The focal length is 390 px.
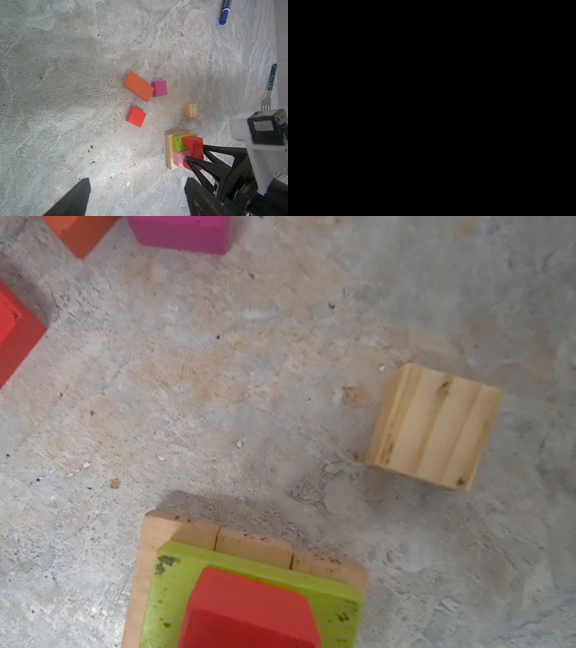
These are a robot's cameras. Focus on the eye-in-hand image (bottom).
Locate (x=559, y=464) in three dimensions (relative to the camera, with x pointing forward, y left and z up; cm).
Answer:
(14.7, -8.7, -1.2)

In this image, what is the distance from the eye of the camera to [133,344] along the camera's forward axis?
138mm

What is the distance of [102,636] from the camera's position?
0.129m

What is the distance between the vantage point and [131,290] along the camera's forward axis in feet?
0.456

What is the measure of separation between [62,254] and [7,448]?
67 mm

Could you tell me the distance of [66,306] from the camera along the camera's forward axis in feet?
0.448

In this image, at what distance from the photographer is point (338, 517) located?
0.140m

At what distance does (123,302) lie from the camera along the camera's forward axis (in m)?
0.138

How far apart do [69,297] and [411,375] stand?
0.384ft

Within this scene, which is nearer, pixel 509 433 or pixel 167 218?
pixel 167 218

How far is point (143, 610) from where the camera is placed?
0.115 metres

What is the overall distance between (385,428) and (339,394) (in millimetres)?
21

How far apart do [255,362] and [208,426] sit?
2.6cm

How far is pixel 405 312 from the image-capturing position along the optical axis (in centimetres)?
14.6

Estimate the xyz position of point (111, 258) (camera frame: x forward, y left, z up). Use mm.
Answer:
(139, 62, 56)

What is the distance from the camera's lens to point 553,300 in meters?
0.151

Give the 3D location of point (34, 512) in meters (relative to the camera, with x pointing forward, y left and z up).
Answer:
(0.130, 0.094, -0.027)

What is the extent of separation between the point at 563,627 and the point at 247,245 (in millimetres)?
162

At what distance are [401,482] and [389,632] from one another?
5.0 cm
